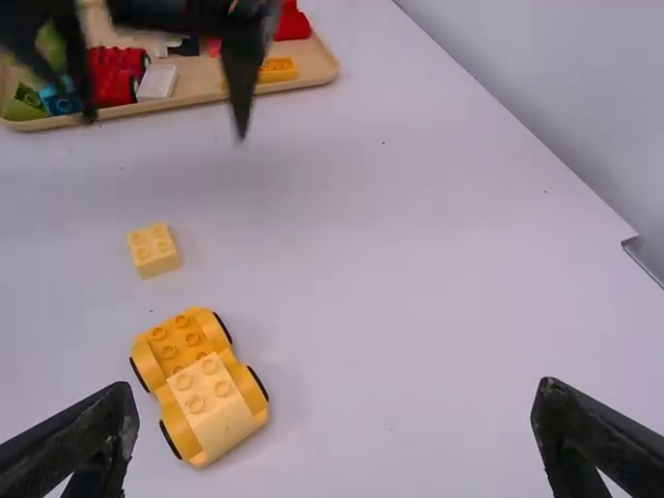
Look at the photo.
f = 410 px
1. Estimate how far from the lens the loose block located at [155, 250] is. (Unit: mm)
312 mm
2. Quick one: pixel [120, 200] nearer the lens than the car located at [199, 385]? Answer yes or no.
no
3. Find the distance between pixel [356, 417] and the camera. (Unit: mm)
267 mm
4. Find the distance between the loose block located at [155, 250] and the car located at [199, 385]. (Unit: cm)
13 cm
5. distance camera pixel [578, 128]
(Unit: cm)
45 cm
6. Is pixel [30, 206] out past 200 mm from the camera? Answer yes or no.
yes
